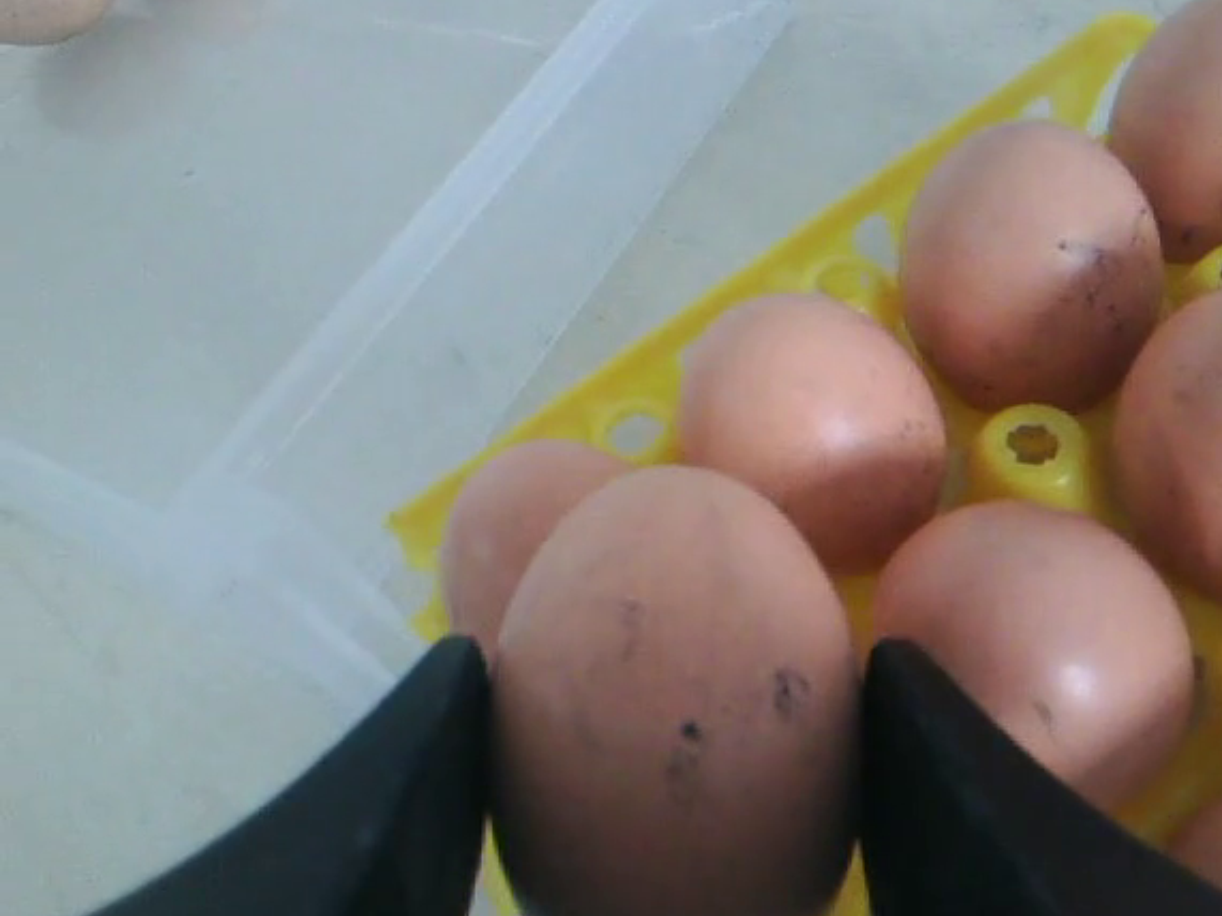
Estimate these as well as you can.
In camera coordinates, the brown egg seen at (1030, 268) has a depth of 16.2 cm.
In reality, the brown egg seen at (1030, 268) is 4.0 cm wide.
